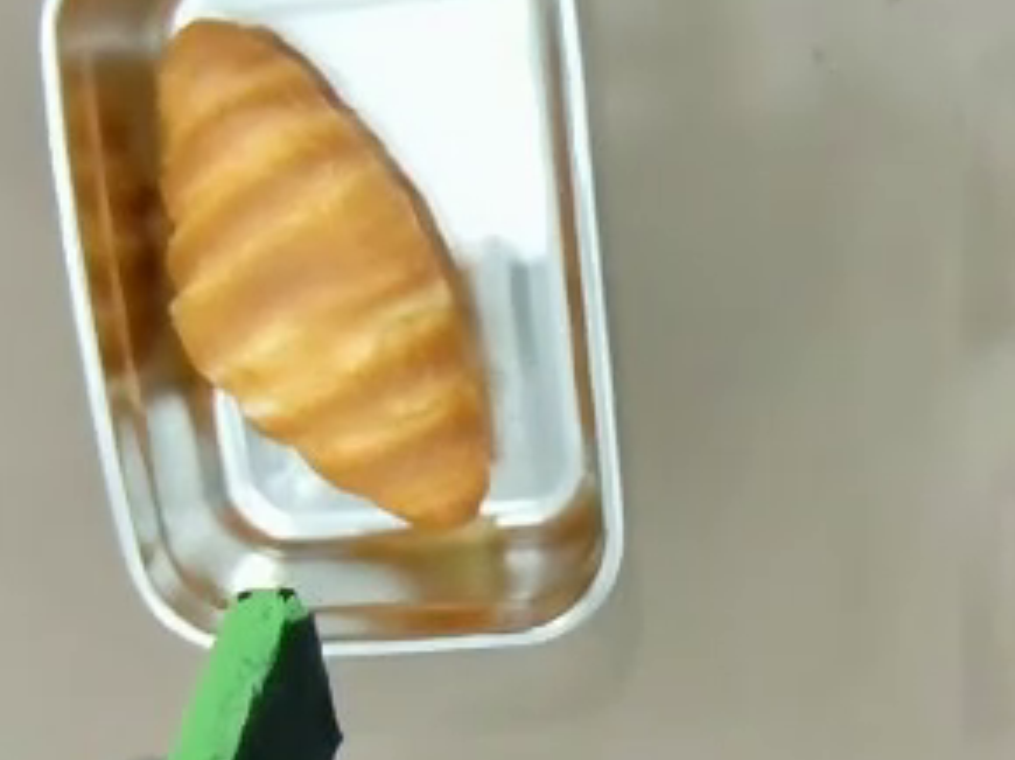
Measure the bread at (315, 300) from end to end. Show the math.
True size ≈ 14.2 cm
Opposite edges: (177, 36), (434, 526)
Apparent size = sqrt((434 - 177)^2 + (526 - 36)^2) = 553 px
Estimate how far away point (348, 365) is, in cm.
29.9
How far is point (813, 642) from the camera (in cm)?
36.3
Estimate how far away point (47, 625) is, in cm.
36.6
